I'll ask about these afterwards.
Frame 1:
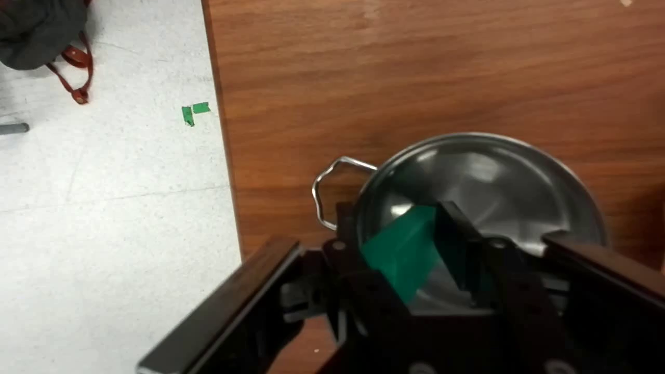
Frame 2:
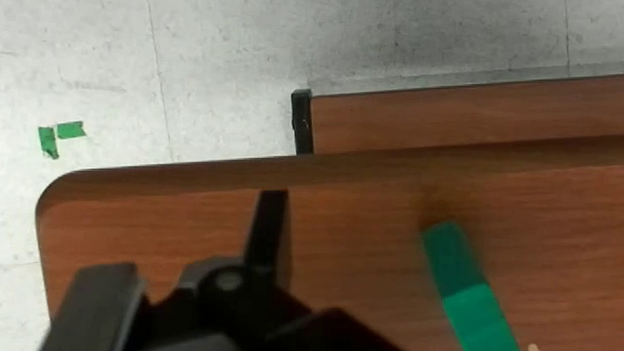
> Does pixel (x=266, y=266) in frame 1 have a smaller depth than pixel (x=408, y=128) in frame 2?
Yes.
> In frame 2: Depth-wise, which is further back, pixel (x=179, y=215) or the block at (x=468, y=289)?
Pixel (x=179, y=215).
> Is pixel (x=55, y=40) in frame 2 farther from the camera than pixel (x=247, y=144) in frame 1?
Yes.
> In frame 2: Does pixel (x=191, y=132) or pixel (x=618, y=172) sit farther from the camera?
Pixel (x=191, y=132).
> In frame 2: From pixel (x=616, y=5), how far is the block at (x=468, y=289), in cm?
Around 86.3 cm.
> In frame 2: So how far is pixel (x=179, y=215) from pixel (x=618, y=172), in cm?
Around 16.4 cm.
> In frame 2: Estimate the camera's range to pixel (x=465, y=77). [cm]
Around 97.1 cm.
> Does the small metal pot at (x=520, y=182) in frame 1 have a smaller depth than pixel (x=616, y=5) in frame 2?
Yes.
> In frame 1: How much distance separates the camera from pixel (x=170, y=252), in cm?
Around 104.6 cm.
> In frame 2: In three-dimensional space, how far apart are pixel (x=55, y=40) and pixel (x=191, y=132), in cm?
Around 23.9 cm.
